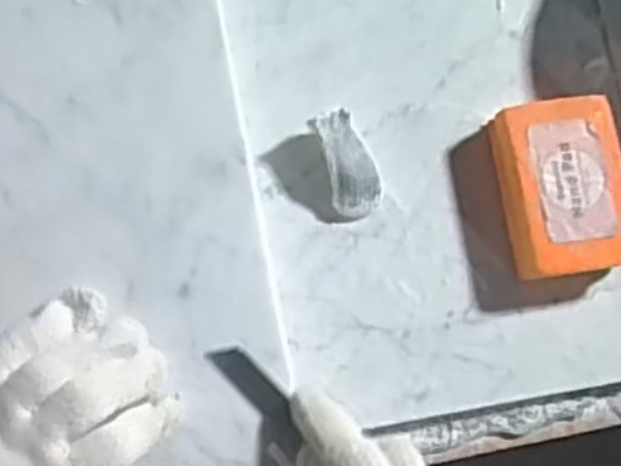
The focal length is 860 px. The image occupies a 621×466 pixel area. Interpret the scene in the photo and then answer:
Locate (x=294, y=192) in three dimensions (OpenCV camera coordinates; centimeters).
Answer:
(-0.9, -2.2, 47.9)

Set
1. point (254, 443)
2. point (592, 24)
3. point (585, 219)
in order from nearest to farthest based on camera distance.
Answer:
point (254, 443) < point (585, 219) < point (592, 24)

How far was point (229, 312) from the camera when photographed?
429 millimetres

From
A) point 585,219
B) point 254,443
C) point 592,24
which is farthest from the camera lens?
point 592,24

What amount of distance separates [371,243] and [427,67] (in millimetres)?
109

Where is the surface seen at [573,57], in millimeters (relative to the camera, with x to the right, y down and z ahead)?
(152, -102, 518)

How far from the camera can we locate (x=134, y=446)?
1.266 ft

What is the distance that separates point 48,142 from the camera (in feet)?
1.415

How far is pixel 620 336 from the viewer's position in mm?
494

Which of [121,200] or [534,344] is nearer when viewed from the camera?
[121,200]

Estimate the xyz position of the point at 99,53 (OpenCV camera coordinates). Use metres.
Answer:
(-0.112, -0.095, 0.446)

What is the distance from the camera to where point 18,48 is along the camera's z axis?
1.437ft

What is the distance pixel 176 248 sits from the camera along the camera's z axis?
432 mm

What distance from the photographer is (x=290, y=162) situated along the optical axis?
48.0 centimetres

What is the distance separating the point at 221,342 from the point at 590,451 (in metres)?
1.036

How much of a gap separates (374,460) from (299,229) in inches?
5.36

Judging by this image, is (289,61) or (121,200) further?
(289,61)

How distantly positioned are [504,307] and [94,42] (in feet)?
0.870

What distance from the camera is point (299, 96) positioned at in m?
0.487

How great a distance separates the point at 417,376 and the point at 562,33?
22.0 cm

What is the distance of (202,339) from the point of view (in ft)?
1.396

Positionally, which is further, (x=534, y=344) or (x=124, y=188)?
(x=534, y=344)

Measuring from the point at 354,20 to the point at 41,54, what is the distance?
0.591 feet
